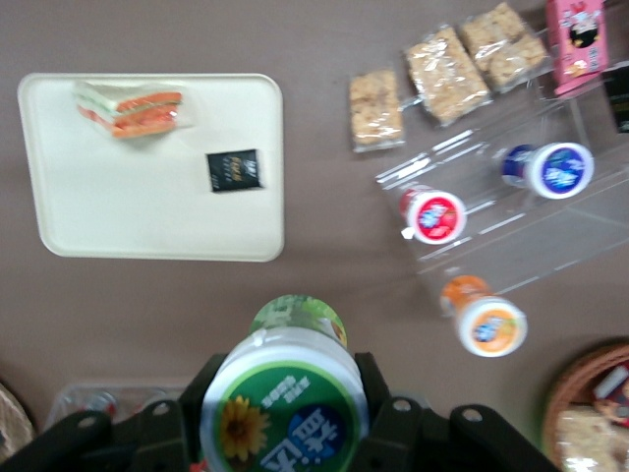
### How distant is the point at (x=150, y=236) from the point at (x=89, y=297)? Answer in centimeters.
15.4 centimeters

### Where in the image do you see any gum, and how far from the camera (in centimeters)? (Use N/A if it's out of view.)
(x=286, y=401), 11.8 centimeters

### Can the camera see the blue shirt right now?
no

